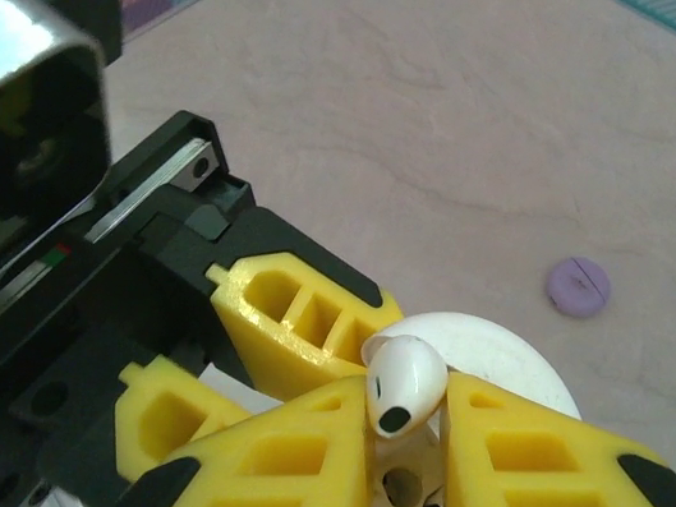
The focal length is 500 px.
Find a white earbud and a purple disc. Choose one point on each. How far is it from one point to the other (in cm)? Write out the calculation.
White earbud: at (404, 378), depth ≈ 7.8 cm
Purple disc: at (578, 286), depth ≈ 40.4 cm
Difference across the image ≈ 14.8 cm
Depth difference = 40.4 - 7.8 = 32.6 cm
Distance = √(difference across the image² + depth difference²) = √(14.8² + 32.6²) = 35.8 cm
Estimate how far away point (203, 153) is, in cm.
13.6
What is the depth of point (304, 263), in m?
0.117
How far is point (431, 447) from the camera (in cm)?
9.2
